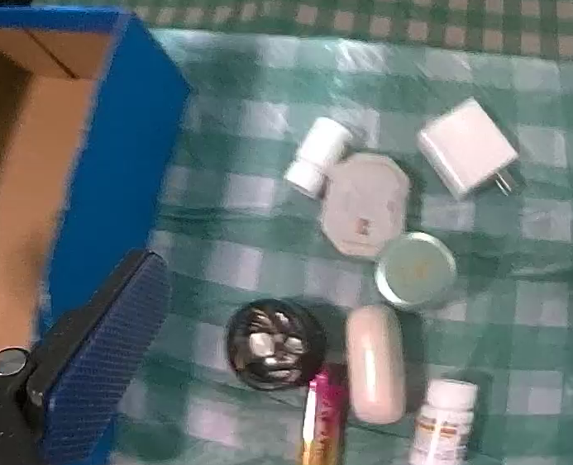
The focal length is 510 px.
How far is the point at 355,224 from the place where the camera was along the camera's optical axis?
325mm

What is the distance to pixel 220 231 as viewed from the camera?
367 millimetres

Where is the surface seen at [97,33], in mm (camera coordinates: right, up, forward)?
(-138, 131, 325)

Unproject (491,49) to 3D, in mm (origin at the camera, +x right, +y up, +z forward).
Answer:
(313, 276, 699)

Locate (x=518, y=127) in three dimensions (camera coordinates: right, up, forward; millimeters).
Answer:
(164, 71, 330)

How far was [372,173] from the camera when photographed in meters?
0.329

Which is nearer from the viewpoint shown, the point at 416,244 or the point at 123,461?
the point at 416,244

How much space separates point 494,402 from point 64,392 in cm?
29.0

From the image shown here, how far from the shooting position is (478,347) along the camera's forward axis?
31.0 cm

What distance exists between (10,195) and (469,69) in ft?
1.340

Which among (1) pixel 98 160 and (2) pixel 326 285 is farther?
(2) pixel 326 285

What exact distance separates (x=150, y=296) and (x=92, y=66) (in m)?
0.342

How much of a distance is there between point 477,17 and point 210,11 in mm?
461

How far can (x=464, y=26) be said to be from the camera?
717mm

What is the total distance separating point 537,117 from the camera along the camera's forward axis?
328mm

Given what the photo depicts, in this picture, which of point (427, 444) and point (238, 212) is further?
point (238, 212)

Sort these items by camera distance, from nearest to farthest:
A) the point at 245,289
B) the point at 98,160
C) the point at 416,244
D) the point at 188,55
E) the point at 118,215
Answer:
the point at 416,244 < the point at 98,160 < the point at 118,215 < the point at 245,289 < the point at 188,55

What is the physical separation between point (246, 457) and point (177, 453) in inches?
2.04

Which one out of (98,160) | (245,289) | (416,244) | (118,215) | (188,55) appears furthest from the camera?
(188,55)

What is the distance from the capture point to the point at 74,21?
12.30 inches

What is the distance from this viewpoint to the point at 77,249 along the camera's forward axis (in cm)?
28.8

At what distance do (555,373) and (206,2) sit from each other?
811mm

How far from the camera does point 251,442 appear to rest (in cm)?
33.2
